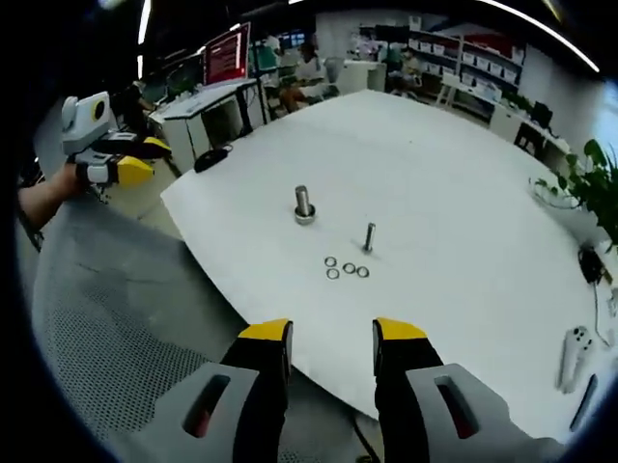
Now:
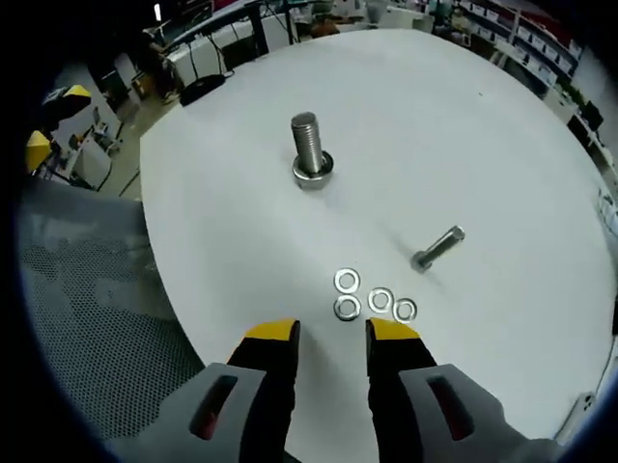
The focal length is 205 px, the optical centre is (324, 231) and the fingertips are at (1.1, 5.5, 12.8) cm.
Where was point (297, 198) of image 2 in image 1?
[299, 229]
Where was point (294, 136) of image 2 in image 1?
[297, 197]
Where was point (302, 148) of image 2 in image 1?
[300, 202]
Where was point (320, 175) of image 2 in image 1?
[310, 216]
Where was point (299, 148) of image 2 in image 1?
[299, 202]
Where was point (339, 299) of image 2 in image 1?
[328, 270]
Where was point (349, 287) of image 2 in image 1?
[332, 264]
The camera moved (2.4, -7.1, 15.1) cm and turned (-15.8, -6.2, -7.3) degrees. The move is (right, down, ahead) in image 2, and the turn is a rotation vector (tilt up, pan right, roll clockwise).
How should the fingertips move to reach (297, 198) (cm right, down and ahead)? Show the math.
Match in image 1: (299, 229)
Lens distortion: small
Corrected for the turn = (299, 229) rotated by (15.8, 6.2, 7.3) degrees = (325, 169)
Disparity in y = 169 − 198 = -29 px
Pixels from centre = 169 − 231 = -62 px
Depth = (focal length × move down − pixels from centre × move ahead) ÷ disparity = (205 × (-7.1) − (-62) × 15.1) ÷ (-29) = (-1455.5 − (-936.2)) ÷ (-29) = -519.3 ÷ (-29) = 17.9 cm
Right of the camera = (x − centre x) × depth ÷ focal length = (297 − 324) × 17.9 ÷ 205 = -2.4 cm
Down from the camera = (y − centre y) × depth ÷ focal length = (198 − 231) × 17.9 ÷ 205 = -2.9 cm
From the fingertips = (right, down, depth) − fingertips = (-2.4, -2.9, 17.9) − (1.1, 5.5, 12.8) = (-3.5, -8.4, 5.1) cm
If I closed now, would that point be between the fingertips? no
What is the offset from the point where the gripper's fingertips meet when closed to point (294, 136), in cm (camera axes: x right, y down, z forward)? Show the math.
Match in image 1: (297, 197)
Lens distortion: small
Corrected for the turn = (297, 197) rotated by (15.8, 6.2, 7.3) degrees = (327, 133)
Disparity in x = 327 − 294 = 33 px
Pixels from centre = 327 − 324 = 3 px
Depth = (focal length × move right − pixels from centre × move ahead) ÷ disparity = (205 × 2.4 − 3 × 15.1) ÷ 33 = (492 − 45.3) ÷ 33 = 446.7 ÷ 33 = 13.5 cm
Right of the camera ≈ -2.1 cm
Down from the camera ≈ -6.9 cm
From the fingertips = (right, down, depth) − fingertips = (-2.1, -6.9, 13.5) − (1.1, 5.5, 12.8) = (-3.2, -12.4, 0.7) cm
If I closed now, would that point be between the fingertips? no
